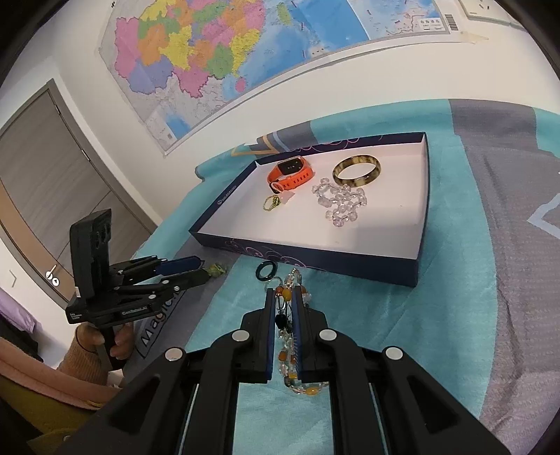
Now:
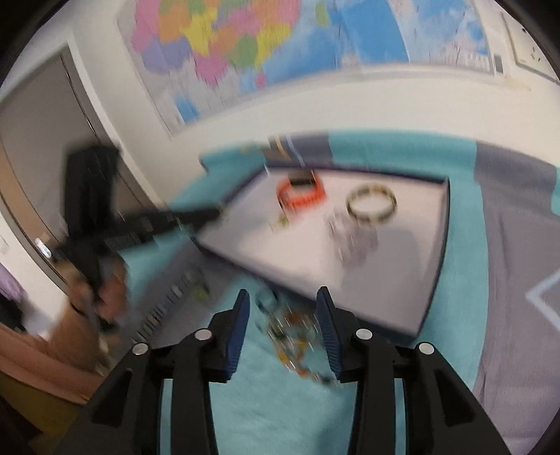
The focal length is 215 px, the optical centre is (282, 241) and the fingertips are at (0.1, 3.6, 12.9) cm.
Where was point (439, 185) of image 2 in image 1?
[418, 142]
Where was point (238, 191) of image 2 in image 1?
[232, 187]
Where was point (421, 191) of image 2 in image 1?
[402, 151]
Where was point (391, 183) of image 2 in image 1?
[373, 150]
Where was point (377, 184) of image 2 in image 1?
[359, 155]
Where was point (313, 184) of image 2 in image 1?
[300, 165]
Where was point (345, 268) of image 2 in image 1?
[339, 226]
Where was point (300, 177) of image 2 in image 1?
[287, 161]
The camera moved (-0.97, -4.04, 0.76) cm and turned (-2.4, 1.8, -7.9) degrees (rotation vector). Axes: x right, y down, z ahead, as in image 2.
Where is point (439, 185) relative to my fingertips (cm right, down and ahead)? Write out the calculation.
In image 1: (418, 142)
Lens distortion: too large to triangulate
Depth ≈ 19.4 cm
Right of the camera ≈ 18.1 cm
Down from the camera ≈ -6.5 cm
From the fingertips = (right, down, depth) − fingertips = (18.1, -6.5, 19.4) − (0.1, 3.6, 12.9) = (18.0, -10.1, 6.5) cm
Would the fingertips close on that exact spot? no
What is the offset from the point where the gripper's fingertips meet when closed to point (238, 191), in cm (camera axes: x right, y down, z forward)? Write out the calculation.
In image 1: (232, 187)
Lens distortion: too large to triangulate
Depth ≈ 33.7 cm
Right of the camera ≈ -7.2 cm
Down from the camera ≈ -8.0 cm
From the fingertips = (right, down, depth) − fingertips = (-7.2, -8.0, 33.7) − (0.1, 3.6, 12.9) = (-7.3, -11.6, 20.8) cm
Would the fingertips close on that exact spot? no
